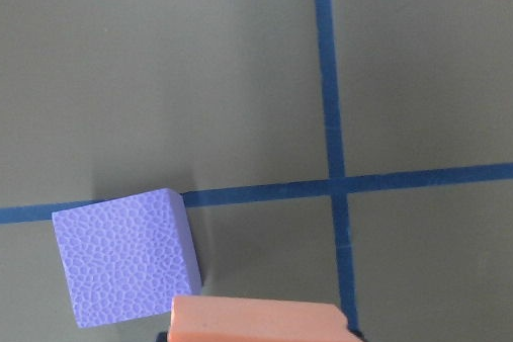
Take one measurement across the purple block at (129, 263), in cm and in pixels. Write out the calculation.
Physical size ≈ 6.0 cm
Opposite edges: (115, 199), (141, 318)
Size in pixels = √((141 - 115)² + (318 - 199)²) = 122 px
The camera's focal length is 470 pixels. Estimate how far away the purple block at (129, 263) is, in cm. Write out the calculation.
Distance = focal length × physical size / size in pixels = 470 × 6.0 / 122 = 23.1 cm
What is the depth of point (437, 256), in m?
0.288
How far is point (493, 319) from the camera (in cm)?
28.9
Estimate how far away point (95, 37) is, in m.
0.288
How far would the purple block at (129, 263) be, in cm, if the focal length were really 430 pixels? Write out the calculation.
Distance = focal length × physical size / size in pixels = 430 × 6.0 / 122 = 21.1 cm
